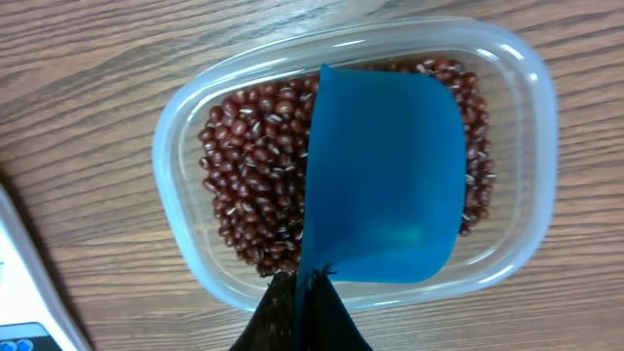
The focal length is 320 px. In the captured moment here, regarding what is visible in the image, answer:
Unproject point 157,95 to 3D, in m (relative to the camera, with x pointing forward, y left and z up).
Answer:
(0.192, 0.093, 0.048)

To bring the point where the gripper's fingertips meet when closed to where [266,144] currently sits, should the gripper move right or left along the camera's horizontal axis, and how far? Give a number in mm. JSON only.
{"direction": "left", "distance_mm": 19}

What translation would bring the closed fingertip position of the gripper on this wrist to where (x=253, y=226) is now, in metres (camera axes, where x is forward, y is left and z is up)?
(0.058, 0.027, 0.010)

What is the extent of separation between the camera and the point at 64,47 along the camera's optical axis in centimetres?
18.5

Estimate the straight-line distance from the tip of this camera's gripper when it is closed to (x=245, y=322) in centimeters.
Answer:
17.8

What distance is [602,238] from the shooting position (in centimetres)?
20.8

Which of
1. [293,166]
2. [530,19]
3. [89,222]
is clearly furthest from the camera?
[89,222]

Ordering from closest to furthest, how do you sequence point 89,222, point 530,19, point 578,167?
point 530,19 → point 578,167 → point 89,222

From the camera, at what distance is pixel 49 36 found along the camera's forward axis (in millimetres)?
184

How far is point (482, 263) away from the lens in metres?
0.218

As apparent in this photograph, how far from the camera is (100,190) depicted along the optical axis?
0.703 ft

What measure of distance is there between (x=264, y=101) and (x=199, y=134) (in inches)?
1.26

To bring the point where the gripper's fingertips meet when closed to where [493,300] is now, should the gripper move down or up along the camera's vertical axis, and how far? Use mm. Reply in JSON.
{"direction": "down", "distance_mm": 57}

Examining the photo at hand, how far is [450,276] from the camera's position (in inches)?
8.75

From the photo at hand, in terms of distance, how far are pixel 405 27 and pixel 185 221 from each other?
150 mm

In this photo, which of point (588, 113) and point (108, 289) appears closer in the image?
point (588, 113)

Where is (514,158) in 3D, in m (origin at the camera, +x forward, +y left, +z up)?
(0.193, -0.126, 0.010)

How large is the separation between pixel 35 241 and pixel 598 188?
0.386 meters

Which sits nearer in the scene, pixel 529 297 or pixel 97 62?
pixel 97 62

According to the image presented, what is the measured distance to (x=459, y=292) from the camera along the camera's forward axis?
226 mm

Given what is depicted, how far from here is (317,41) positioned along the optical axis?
0.176 metres

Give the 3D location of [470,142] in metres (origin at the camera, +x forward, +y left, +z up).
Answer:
(0.145, -0.074, 0.014)

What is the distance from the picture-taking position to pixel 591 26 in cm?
16.9

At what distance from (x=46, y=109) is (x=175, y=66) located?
3.58 inches

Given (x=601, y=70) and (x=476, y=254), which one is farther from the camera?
(x=476, y=254)

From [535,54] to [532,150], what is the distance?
5.6 cm

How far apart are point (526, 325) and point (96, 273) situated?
1.065 feet
